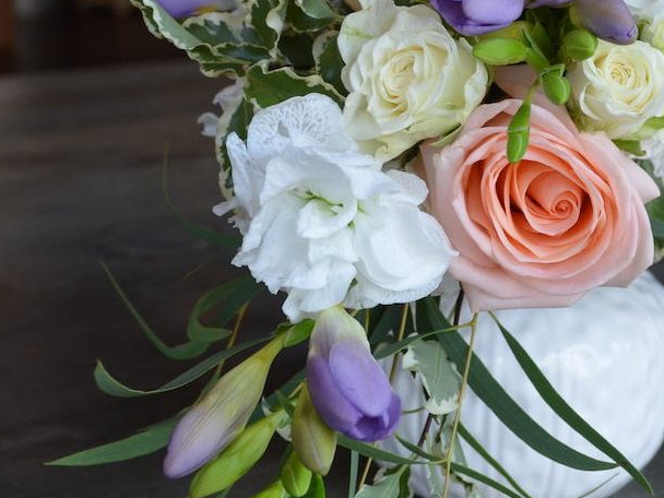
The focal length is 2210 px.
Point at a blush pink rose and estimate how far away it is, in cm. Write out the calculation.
Position in the image: (538, 211)
Opposite edges: (423, 170), (651, 249)
Size in pixels = sqrt((651 - 423)^2 + (249 - 170)^2) = 241 px
Physical size: about 6.7 cm
Distance = focal length * physical size / size in pixels = 2210 * 6.7 / 241 = 61.4 cm
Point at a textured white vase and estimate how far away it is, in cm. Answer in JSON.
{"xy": [587, 375], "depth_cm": 70.7}
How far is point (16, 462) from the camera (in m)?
0.731
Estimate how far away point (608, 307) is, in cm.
71.9
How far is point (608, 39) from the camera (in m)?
0.604
